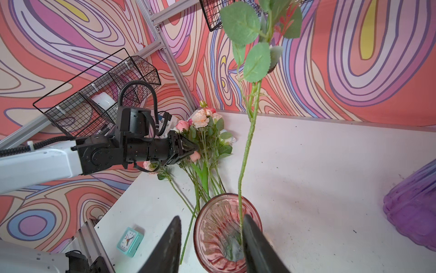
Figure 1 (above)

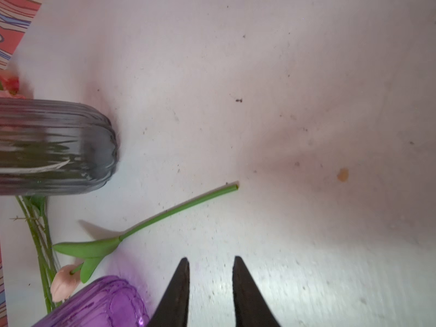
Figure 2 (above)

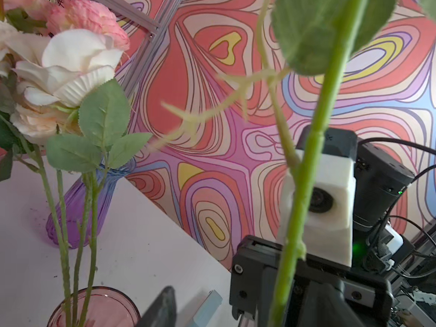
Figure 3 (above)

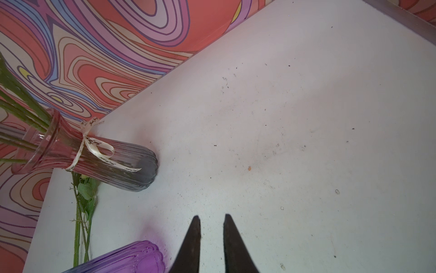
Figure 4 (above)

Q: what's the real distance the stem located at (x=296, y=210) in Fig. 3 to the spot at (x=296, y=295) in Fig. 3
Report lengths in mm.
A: 94
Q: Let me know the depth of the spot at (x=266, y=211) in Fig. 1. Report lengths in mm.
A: 406
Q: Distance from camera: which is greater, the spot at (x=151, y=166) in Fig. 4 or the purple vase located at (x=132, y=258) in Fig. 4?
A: spot at (x=151, y=166) in Fig. 4
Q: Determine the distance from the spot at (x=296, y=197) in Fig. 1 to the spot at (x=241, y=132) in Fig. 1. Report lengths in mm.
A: 315
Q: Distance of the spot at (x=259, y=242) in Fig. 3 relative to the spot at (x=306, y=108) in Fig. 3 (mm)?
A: 623
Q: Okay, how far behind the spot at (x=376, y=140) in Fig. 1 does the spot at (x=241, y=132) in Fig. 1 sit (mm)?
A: 228
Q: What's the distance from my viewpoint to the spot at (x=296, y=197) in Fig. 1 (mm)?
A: 402
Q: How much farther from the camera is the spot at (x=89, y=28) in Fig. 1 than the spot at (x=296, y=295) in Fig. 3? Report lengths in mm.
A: 401
